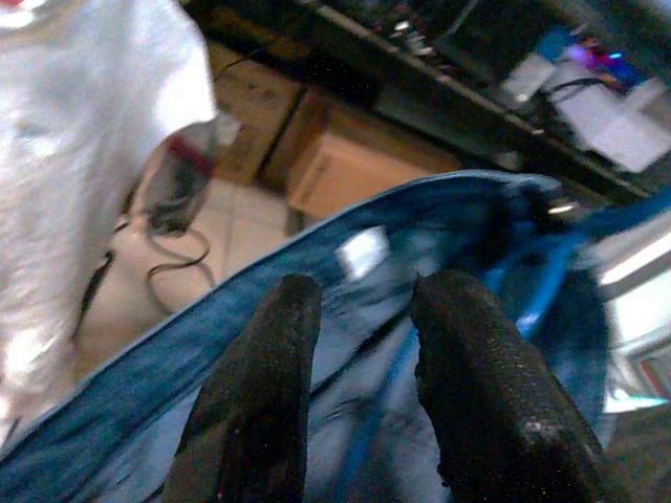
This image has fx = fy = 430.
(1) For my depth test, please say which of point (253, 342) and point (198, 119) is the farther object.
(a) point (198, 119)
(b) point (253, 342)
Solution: (a)
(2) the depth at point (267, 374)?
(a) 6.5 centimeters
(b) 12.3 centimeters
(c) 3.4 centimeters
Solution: (a)
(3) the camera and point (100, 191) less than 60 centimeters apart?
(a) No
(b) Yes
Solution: (b)
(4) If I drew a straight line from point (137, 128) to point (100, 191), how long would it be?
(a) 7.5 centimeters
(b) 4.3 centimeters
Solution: (a)
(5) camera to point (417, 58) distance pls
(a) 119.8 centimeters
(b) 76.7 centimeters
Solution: (b)
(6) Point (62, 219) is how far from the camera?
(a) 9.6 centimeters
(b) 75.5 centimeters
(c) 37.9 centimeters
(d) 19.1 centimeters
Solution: (c)
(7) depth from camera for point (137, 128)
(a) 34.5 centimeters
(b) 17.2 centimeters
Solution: (a)
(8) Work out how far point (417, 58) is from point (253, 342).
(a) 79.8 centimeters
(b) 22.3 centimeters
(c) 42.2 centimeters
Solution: (a)
